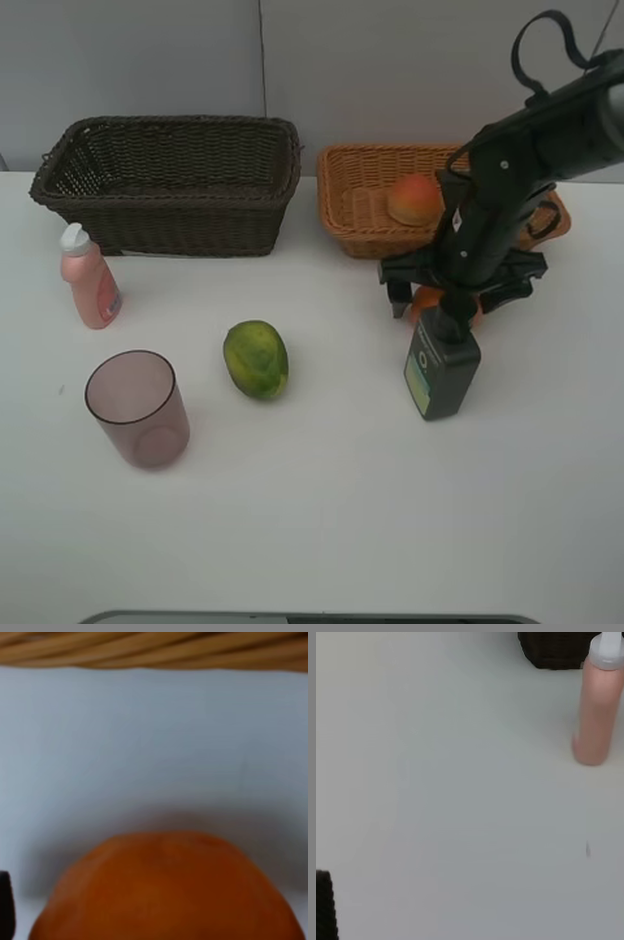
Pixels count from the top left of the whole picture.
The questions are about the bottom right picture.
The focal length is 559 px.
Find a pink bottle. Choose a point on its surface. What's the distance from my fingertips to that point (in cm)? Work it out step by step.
Where the fingertips would meet: at (517, 883), depth ≈ 12.4 cm
Pink bottle: at (602, 703), depth ≈ 41.1 cm
Ahead = object depth − fingertip depth = 41.1 − 12.4 = 28.7 cm
Right of the fingertips ≈ 7.0 cm
Down from the fingertips ≈ -6.2 cm
Straight-line distance = √(ahead² + right² + down²) = √(28.7² + 7.0² + (-6.2)²) = 30.2 cm
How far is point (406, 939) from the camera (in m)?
0.370
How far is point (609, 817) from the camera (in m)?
0.432
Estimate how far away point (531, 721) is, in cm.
50.1
